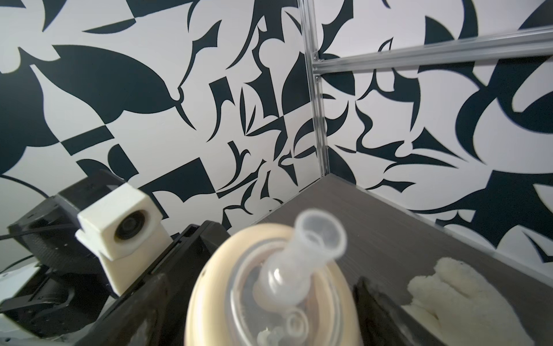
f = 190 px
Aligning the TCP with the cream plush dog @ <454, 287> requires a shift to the right.
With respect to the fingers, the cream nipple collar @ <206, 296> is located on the left.
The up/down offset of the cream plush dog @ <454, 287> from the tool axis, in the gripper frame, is 0.209 meters down.
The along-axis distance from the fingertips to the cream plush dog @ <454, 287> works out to 0.147 meters.
